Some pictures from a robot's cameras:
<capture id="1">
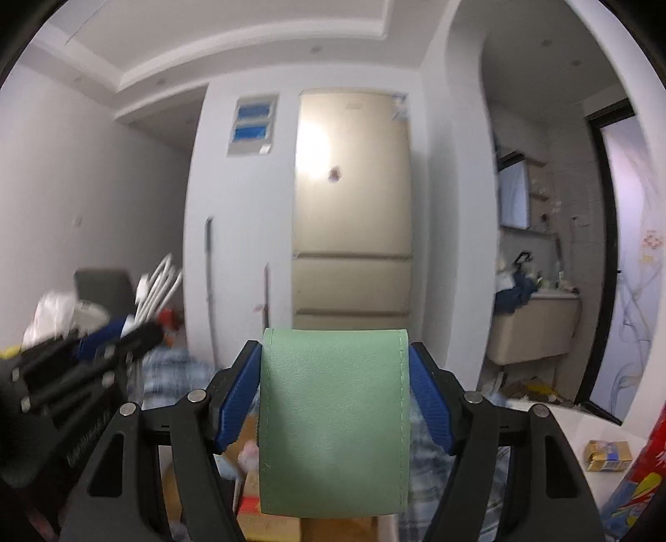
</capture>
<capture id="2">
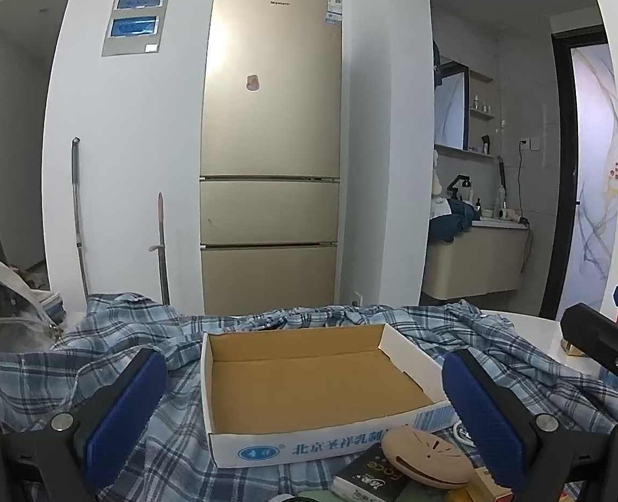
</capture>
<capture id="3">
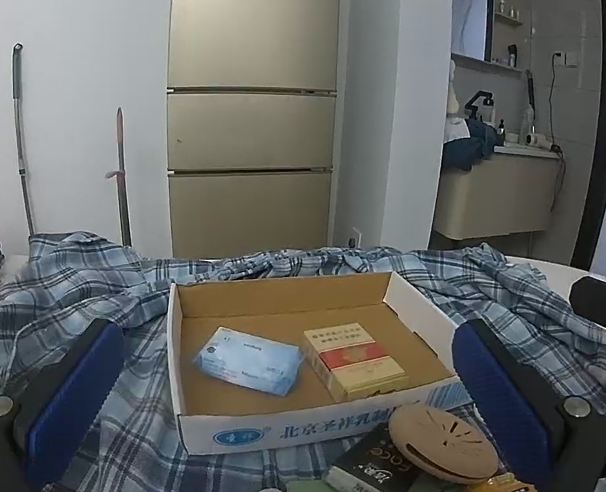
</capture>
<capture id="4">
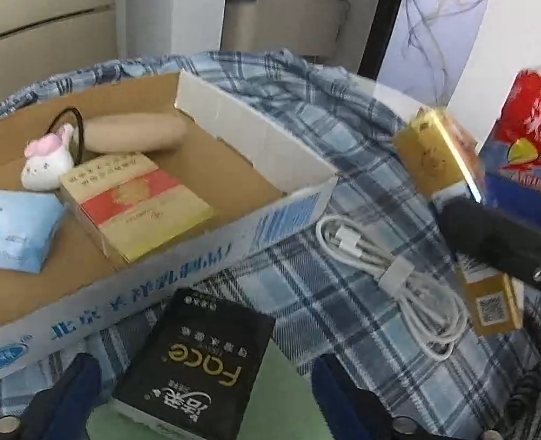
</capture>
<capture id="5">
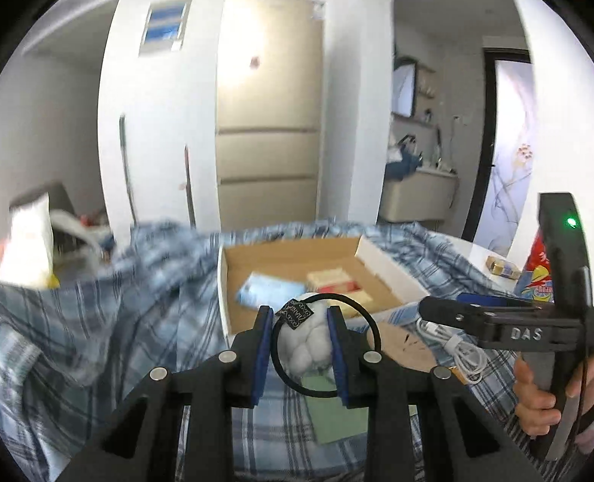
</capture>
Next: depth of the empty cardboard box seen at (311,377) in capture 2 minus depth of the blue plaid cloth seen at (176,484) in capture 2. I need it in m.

0.182 m.

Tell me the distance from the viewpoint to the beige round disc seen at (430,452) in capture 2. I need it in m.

0.205 m.

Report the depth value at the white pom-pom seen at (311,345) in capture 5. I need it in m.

0.103 m.

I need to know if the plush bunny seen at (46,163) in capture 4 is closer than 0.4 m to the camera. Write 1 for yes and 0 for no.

1

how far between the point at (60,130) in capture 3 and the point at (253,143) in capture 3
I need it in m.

0.908 m.

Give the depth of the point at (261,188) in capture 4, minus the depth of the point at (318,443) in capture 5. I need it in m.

0.106 m.

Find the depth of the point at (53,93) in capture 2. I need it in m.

1.221 m.

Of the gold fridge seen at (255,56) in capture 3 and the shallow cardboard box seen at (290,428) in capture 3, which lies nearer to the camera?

The shallow cardboard box.

